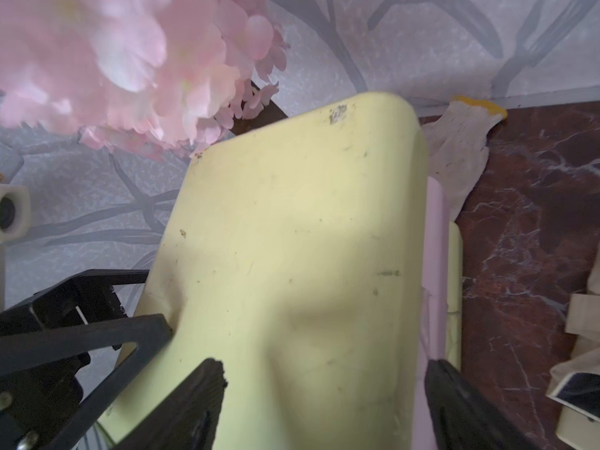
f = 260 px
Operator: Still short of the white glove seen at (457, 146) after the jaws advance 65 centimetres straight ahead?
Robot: No
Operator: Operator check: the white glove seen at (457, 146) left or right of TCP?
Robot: I'm going with right.
